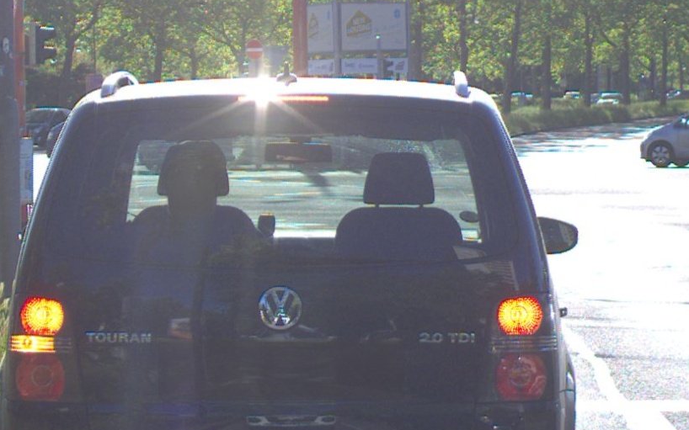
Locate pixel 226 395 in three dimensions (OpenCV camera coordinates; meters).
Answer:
(-0.33, 0.50, 8.01)

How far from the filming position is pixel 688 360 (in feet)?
59.0

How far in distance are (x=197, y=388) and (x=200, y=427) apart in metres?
0.17

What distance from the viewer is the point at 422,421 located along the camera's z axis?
26.1 feet

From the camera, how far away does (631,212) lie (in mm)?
42214

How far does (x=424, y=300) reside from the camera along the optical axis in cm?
805

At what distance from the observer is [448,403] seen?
802 centimetres

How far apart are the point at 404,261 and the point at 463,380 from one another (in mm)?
380

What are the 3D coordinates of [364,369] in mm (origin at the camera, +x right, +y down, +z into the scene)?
(54, 432, 8093)

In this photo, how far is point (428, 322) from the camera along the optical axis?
7985mm

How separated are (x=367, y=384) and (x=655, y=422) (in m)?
6.57

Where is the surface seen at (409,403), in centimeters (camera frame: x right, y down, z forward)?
(18, 52, 794)

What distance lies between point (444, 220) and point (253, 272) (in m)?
1.84

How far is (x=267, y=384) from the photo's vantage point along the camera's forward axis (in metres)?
8.00

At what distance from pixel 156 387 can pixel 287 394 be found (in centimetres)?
36

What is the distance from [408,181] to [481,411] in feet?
2.28

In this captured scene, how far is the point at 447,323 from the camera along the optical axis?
26.3 feet

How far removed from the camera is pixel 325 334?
26.2ft
